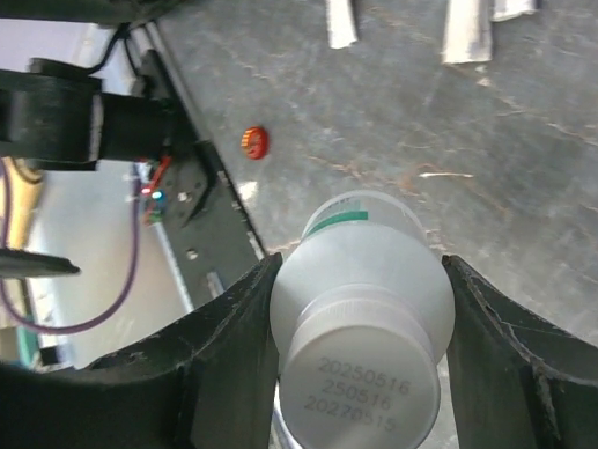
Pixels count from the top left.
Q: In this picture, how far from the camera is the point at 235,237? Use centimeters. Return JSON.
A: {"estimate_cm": 43}
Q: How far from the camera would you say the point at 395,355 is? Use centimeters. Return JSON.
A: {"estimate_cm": 9}
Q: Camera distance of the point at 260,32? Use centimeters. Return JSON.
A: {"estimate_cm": 40}
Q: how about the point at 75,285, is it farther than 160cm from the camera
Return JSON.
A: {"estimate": false}
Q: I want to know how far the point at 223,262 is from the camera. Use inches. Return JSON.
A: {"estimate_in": 17}
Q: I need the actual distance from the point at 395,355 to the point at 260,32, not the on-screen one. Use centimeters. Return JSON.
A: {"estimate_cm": 36}
